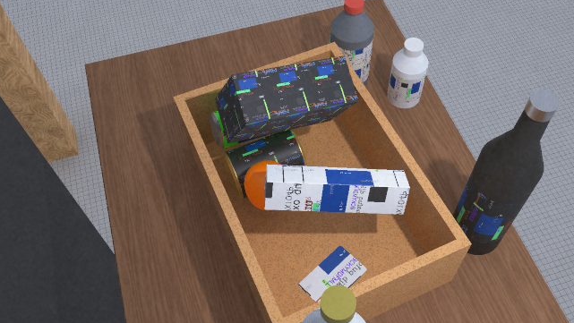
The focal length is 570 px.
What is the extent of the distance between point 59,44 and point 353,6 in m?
1.826

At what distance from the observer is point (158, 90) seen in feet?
3.275

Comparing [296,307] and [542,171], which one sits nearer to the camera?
[542,171]

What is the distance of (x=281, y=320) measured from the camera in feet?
2.106

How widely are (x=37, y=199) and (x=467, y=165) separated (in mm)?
787

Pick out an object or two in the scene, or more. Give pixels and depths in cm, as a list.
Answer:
- bottle [505,176]: 64.4 cm
- card [332,274]: 79.3 cm

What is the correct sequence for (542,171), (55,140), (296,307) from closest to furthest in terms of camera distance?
(542,171) < (296,307) < (55,140)

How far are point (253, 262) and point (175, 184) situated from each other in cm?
26.1

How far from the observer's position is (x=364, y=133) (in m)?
0.867

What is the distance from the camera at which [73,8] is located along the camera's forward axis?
8.091ft

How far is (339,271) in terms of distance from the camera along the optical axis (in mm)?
795

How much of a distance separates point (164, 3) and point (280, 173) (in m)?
1.948

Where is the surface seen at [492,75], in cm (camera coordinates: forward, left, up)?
(217.7, -79.9, 33.4)

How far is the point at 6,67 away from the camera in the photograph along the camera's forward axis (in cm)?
165.4

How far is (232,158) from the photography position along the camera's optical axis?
32.29 inches

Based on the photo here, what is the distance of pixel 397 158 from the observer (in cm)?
77.7

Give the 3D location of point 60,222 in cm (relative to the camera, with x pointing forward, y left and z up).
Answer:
(120.1, 47.0, -12.7)
